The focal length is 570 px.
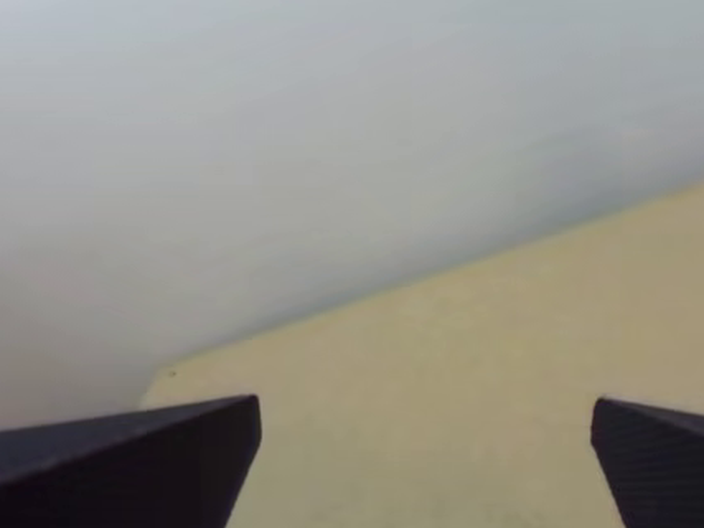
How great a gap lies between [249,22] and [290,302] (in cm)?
29.4

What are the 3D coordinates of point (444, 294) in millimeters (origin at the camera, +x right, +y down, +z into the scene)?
(73, 24, 449)

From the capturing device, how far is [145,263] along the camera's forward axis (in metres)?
0.585

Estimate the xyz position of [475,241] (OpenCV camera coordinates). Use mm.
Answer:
(132, -24, 601)

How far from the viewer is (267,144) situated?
55.8 centimetres

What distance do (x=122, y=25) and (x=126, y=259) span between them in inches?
9.66

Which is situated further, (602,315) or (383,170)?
(383,170)

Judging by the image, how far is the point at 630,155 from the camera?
0.583 metres

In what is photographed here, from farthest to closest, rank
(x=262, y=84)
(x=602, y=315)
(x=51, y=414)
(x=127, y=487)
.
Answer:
(x=51, y=414), (x=262, y=84), (x=602, y=315), (x=127, y=487)

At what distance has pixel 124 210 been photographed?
0.567 meters

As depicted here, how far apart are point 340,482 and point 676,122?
55.9 cm

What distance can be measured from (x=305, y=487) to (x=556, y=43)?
49.7 cm

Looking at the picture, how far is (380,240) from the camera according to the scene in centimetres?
59.5

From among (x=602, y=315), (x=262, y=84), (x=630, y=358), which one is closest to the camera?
(x=630, y=358)

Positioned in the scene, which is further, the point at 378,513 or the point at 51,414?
the point at 51,414

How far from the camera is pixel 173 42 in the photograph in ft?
1.712

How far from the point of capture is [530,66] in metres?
0.549

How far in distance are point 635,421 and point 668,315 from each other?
0.266 meters

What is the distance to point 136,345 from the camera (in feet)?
2.002

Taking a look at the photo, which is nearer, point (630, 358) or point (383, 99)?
point (630, 358)

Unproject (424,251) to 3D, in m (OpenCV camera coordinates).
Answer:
(0.077, -0.013, 0.601)

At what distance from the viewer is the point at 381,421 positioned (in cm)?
32.0

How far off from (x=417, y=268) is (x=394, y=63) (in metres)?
0.216
